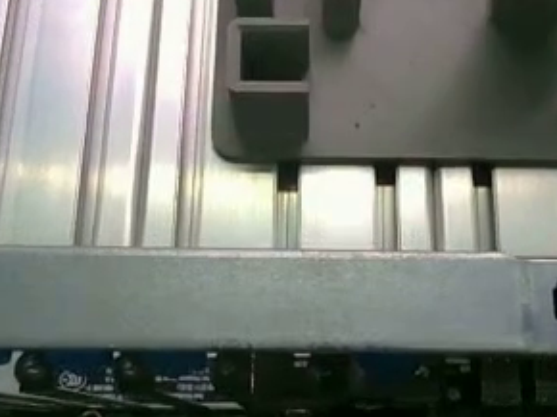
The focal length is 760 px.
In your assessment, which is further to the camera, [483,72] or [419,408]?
[483,72]

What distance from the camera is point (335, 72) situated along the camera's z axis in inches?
12.45

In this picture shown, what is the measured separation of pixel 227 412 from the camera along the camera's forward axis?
10.32 inches

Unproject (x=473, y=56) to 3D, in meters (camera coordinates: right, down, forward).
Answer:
(0.083, -0.065, 0.317)

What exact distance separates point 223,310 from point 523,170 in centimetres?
21.8

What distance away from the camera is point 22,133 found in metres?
0.32

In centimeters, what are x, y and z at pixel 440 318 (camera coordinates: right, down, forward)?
(2.6, 1.8, 12.0)

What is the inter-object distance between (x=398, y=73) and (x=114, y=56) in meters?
0.12

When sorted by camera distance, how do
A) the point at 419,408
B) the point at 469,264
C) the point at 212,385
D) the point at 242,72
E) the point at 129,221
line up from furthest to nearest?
the point at 129,221 > the point at 242,72 > the point at 419,408 > the point at 212,385 > the point at 469,264

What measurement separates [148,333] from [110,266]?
0.041ft

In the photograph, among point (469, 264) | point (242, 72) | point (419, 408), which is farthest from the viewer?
point (242, 72)

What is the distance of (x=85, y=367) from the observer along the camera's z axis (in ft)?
0.52

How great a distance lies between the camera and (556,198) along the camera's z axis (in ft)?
0.99

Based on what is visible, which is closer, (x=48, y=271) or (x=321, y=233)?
(x=48, y=271)

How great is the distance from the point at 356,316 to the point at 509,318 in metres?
0.03

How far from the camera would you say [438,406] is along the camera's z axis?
25.8cm

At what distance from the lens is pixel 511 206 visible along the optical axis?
302 mm

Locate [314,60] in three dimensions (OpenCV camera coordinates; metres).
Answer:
(0.015, -0.062, 0.318)

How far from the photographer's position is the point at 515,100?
31.0 cm

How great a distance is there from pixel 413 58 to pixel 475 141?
0.04m

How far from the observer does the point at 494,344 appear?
0.391 ft

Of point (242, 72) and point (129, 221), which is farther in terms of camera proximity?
point (129, 221)
